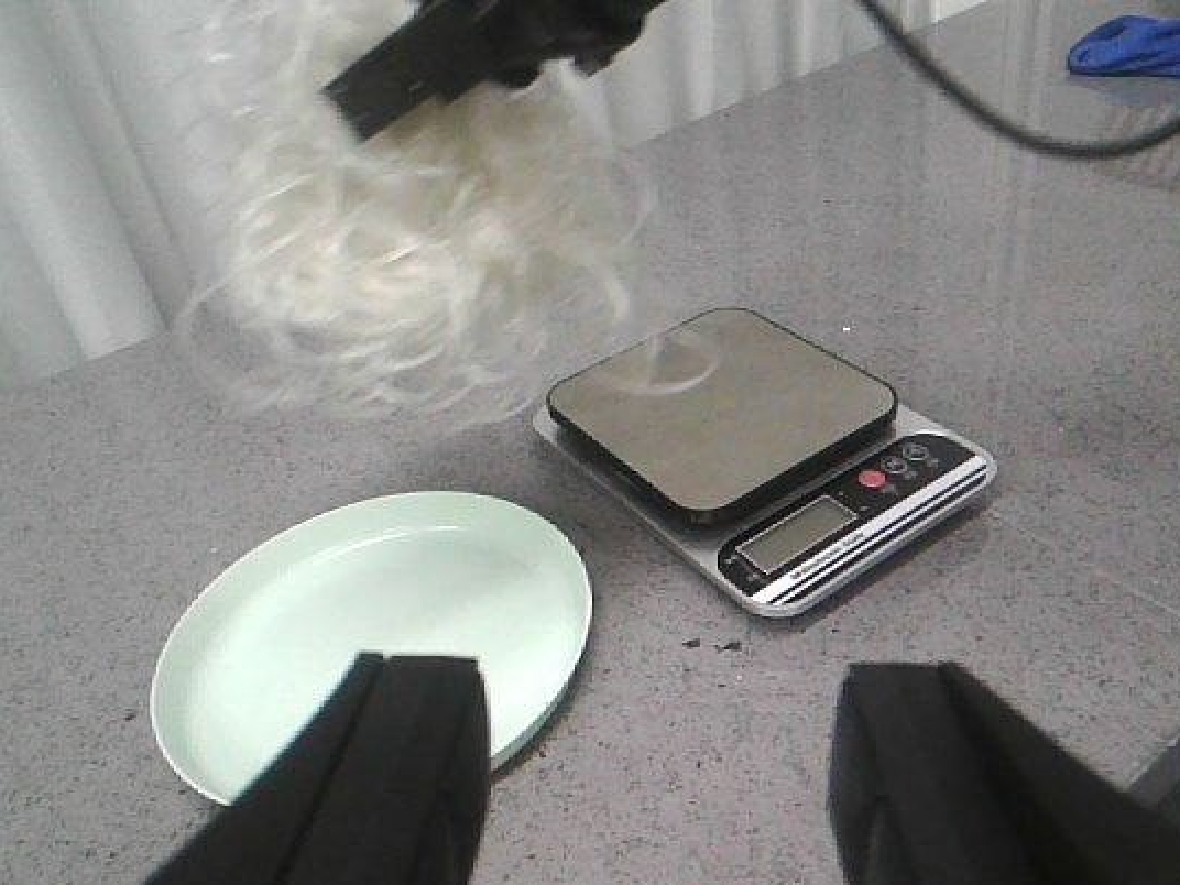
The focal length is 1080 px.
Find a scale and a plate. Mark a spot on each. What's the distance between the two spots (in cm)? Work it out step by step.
Scale: at (780, 467), depth ~ 49.1 cm
Plate: at (448, 573), depth ~ 50.3 cm
Gap in the image plane ~ 16.1 cm
Depth gap = 50.3 - 49.1 = 1.2 cm
Straight-line distance = sqrt(gap in the image plane**2 + depth gap**2) = sqrt(16.1**2 + 1.2**2) = 16.1 cm
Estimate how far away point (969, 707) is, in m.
0.102
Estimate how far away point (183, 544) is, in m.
0.553
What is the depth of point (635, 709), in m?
0.434
